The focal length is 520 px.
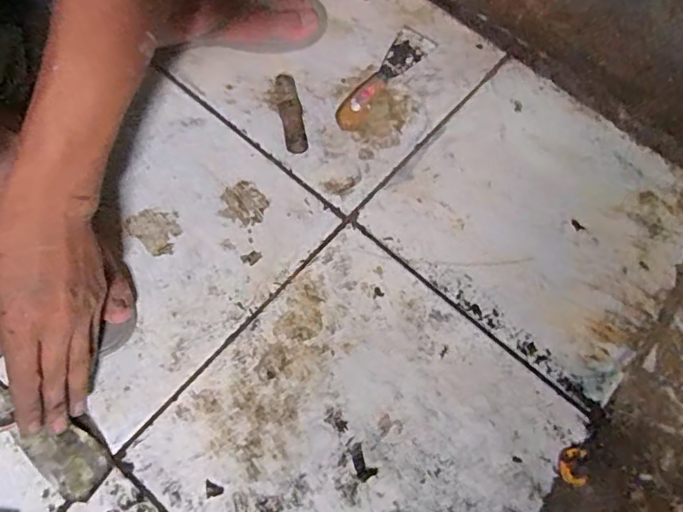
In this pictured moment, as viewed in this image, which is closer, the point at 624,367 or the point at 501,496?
the point at 501,496

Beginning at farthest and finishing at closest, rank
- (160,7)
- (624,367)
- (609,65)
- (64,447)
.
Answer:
(609,65), (624,367), (64,447), (160,7)

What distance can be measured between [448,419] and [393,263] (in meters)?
0.15

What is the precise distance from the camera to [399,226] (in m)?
0.54

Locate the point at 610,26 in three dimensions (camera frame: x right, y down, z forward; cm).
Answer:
(28.3, -24.2, 55.0)

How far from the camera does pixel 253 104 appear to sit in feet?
1.93

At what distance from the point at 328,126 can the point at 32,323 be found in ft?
1.15

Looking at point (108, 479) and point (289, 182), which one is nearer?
point (108, 479)

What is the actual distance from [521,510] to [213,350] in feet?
0.99

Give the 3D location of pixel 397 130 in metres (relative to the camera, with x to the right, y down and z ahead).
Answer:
(0.062, -0.140, 0.583)

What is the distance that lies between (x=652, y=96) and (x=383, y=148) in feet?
0.97

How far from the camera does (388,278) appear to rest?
514 millimetres

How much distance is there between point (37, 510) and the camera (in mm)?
429

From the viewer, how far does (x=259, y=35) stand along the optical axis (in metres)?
0.59

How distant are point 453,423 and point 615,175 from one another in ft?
1.07

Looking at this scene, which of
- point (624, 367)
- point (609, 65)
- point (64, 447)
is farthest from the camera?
point (609, 65)

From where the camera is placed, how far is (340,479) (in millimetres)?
446

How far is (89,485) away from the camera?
424 millimetres

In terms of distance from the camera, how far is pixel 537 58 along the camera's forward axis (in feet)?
2.03

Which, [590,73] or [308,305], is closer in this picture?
[308,305]

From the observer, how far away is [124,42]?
1.186 ft

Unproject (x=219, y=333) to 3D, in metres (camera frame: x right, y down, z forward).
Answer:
(-0.114, 0.073, 0.489)

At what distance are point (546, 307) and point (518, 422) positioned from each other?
11.5 cm
